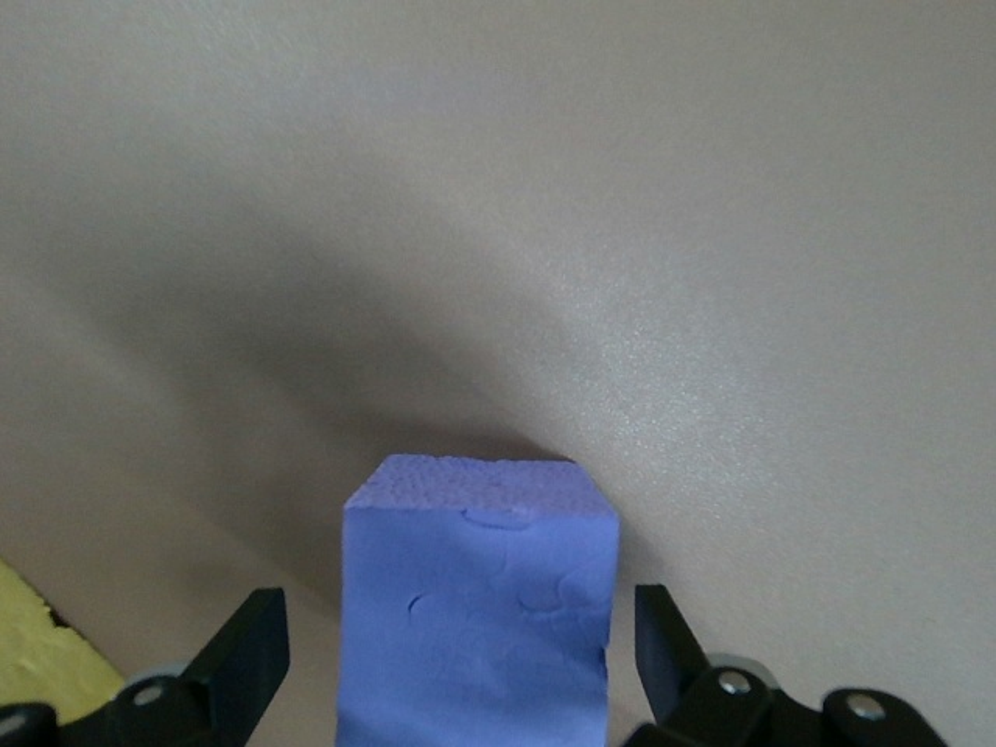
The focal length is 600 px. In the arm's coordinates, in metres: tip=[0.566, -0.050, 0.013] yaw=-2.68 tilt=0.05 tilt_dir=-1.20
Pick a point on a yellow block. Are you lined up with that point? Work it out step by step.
Yellow block: pixel (50, 665)
Spot straight below the gripper: (462, 595)
Gap right in the image ≈ -0.118 m
Gap up in the image ≈ -0.023 m
Image right, in the arm's axes = (cos(yaw), sin(yaw)) = (cos(-2.68), sin(-2.68)) = (-0.895, -0.445)
Image up, in the arm's axes = (-sin(yaw), cos(yaw)) = (0.445, -0.895)
Move = gap right × image right + gap up × image up = -0.118 × (-0.895, -0.445) + (-0.023) × (0.445, -0.895) = (0.095, 0.073) m
New position = tip + move = (0.566, -0.050) + (0.095, 0.073) = (0.661, 0.023) m
Distance to move = √(0.095² + 0.073²) = 0.120 m
Lined up (within 0.02 m)? 0.120 ≥ 0.02, so no
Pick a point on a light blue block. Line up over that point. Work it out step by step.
Light blue block: pixel (478, 564)
Spot straight below the gripper: (462, 595)
Gap right in the image ≈ 0.006 m
Gap up in the image ≈ 0.025 m
Image right, in the arm's axes = (cos(yaw), sin(yaw)) = (cos(-2.68), sin(-2.68)) = (-0.895, -0.445)
Image up, in the arm's axes = (-sin(yaw), cos(yaw)) = (0.445, -0.895)
Move = gap right × image right + gap up × image up = 0.006 × (-0.895, -0.445) + 0.025 × (0.445, -0.895) = (0.006, -0.025) m
New position = tip + move = (0.566, -0.050) + (0.006, -0.025) = (0.572, -0.075) m
Distance to move = √(0.006² + (-0.025)²) = 0.026 m
Lined up before the move (within 0.02 m)? 0.026 ≥ 0.02, so no
